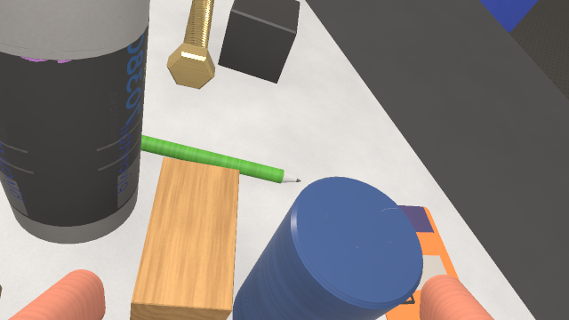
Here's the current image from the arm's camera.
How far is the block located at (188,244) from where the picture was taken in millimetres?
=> 129 mm
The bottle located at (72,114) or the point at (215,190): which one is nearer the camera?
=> the bottle located at (72,114)
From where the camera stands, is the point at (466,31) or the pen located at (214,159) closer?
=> the pen located at (214,159)
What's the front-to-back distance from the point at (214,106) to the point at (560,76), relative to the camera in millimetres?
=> 2027 mm
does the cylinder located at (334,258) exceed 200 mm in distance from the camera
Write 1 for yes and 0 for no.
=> 0
